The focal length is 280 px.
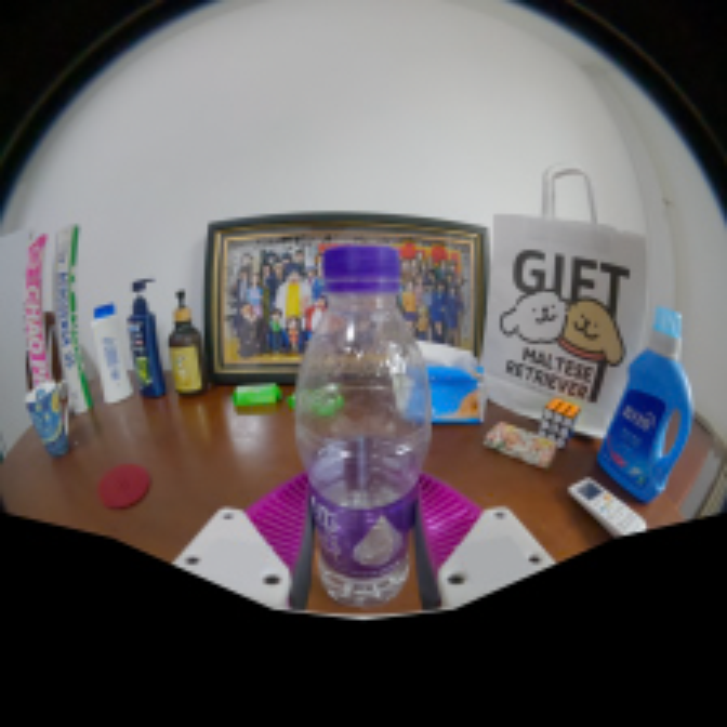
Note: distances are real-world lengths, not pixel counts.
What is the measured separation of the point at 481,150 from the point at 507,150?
101 millimetres

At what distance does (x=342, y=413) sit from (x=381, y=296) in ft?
0.136

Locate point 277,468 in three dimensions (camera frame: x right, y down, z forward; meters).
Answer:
(-0.106, 0.130, 0.315)

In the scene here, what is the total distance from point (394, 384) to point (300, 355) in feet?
1.599

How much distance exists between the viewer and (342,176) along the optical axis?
21.26 inches

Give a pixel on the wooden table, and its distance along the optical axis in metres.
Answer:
[196,455], 0.316 metres

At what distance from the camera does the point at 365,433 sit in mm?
91

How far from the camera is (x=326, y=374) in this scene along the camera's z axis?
3.63 inches

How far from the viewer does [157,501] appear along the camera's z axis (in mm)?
221

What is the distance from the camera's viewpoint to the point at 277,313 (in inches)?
21.26

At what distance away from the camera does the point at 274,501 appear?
104 mm

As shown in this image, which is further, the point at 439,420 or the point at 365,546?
the point at 439,420

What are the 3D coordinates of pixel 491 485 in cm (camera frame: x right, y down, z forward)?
(14.9, 14.6, 28.8)

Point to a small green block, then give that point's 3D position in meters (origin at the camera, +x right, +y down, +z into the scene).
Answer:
[254,397], at (-0.193, 0.062, 0.467)

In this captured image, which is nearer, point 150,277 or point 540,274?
point 540,274

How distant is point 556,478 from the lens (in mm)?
280

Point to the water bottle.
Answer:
[361, 417]

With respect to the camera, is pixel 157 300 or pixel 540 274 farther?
pixel 157 300

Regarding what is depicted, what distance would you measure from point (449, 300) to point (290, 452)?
17.14 inches

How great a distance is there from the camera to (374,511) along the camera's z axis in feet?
0.323
